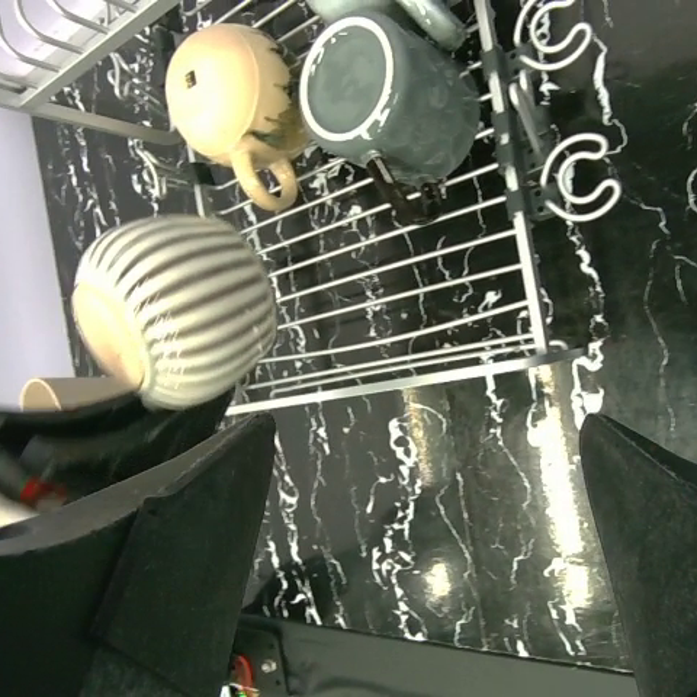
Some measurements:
From the tips of the fingers, how far is it to the grey-green mug @ x=389, y=105? Use a full sentence. The grey-green mug @ x=389, y=105 lies roughly 23.6 cm from the fingertips.
From the tips of the fingers, how far is it to the beige mug @ x=231, y=109? Use a full sentence. The beige mug @ x=231, y=109 lies roughly 34.5 cm from the fingertips.
